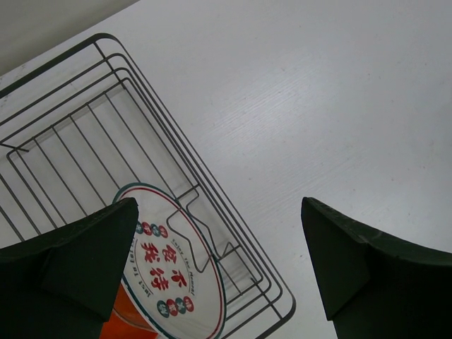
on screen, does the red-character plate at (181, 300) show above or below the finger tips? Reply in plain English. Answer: In the 2D image, the red-character plate at (181, 300) is below the finger tips.
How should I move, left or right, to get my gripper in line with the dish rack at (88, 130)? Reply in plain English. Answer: Going by the photo, left.
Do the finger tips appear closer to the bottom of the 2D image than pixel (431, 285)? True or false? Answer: False.
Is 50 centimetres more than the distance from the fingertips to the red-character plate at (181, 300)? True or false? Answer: true
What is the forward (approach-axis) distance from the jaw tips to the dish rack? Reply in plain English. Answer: The dish rack is 23.4 centimetres ahead.
